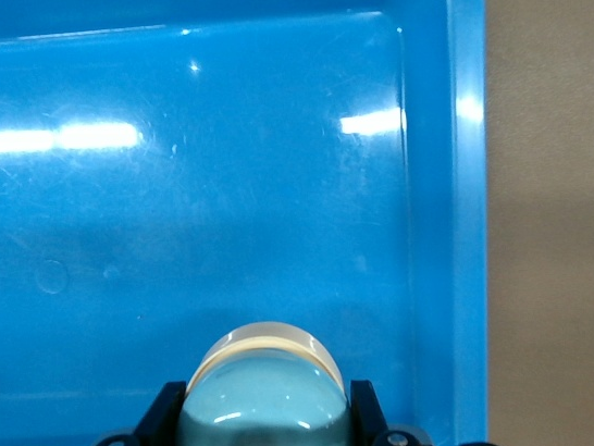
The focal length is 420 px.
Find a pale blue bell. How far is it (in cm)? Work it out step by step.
Location: (267, 412)
Opposite edges: (180, 413), (350, 413)
Apparent size = 350 - 180 = 170 px
Real size ≈ 5.3 cm
Distance = focal length × real size / apparent size = 420 × 5.3 / 170 = 13.1 cm
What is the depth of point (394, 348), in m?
0.203
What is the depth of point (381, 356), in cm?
20.4
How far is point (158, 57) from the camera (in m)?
0.185
